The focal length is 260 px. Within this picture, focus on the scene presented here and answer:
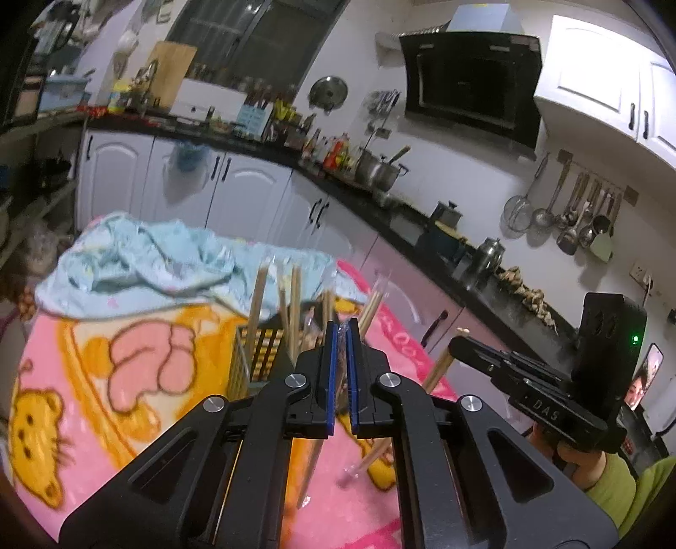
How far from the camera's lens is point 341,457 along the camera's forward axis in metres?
0.29

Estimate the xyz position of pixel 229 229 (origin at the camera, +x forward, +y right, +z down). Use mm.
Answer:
(1463, -651, -240)

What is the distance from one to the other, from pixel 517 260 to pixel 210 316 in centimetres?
115.5

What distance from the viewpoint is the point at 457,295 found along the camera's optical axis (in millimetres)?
611

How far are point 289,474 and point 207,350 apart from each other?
219 millimetres

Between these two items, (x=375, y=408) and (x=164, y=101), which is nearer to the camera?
(x=375, y=408)

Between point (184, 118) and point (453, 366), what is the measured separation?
200.7cm

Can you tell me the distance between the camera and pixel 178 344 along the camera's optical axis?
1.078 ft

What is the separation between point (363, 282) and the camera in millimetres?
803

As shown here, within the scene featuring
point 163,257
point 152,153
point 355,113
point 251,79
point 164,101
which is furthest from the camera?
point 355,113

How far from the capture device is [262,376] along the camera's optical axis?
332 mm

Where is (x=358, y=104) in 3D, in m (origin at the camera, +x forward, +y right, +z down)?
(1.854, 0.168, -1.367)

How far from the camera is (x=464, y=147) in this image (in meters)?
1.18

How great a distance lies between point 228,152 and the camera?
119.3cm

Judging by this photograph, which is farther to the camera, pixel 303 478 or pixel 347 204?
pixel 347 204

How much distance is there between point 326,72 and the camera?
5.252ft

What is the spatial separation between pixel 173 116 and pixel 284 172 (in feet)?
3.06

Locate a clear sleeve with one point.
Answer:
(312, 469)
